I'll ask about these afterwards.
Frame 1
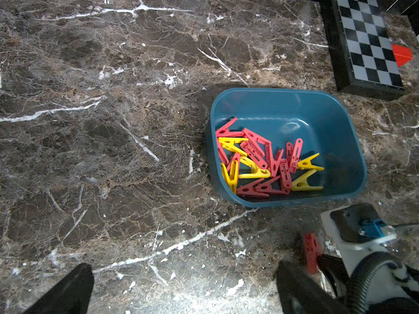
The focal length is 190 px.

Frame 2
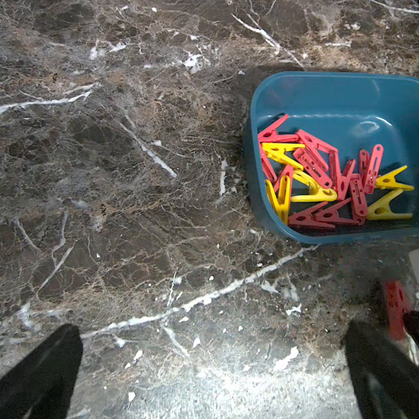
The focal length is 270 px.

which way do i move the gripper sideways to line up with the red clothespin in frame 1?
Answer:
right
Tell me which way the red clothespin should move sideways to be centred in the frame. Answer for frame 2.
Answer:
left
